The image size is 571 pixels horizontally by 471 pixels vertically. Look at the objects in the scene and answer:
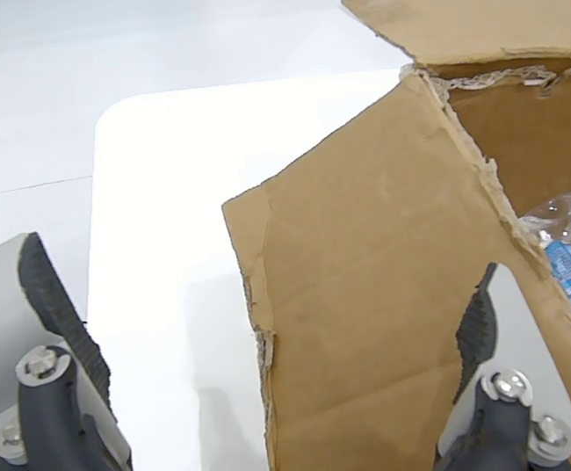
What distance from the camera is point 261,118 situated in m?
0.421

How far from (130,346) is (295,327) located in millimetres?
142

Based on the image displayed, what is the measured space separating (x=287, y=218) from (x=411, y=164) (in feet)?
0.218

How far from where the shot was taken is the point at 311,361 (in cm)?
17.3

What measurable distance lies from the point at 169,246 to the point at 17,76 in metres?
1.633

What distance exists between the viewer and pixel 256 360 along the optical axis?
272 mm

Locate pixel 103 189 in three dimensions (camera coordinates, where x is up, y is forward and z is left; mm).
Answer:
(39, 352, 154)

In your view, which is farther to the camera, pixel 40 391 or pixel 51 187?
pixel 51 187

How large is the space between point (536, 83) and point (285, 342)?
0.587 ft

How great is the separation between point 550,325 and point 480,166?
0.213 feet

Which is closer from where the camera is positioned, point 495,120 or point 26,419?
point 26,419

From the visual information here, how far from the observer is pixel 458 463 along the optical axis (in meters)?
0.071

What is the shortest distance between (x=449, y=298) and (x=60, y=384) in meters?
0.123

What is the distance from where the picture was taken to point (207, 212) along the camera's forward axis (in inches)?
13.56

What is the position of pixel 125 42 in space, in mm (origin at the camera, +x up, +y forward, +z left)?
(781, 1688, 649)

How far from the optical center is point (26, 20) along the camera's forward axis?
176.9 cm

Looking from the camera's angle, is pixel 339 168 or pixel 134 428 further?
pixel 134 428

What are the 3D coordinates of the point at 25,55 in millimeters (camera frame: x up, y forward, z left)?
(710, 1611, 1026)

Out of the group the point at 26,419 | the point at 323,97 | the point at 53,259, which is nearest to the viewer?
the point at 26,419

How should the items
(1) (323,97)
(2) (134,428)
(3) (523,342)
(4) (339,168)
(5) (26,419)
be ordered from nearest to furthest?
(5) (26,419) < (3) (523,342) < (4) (339,168) < (2) (134,428) < (1) (323,97)

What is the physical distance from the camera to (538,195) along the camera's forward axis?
0.283 metres

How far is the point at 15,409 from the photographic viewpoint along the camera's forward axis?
0.082 metres

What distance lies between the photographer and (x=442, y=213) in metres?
0.162
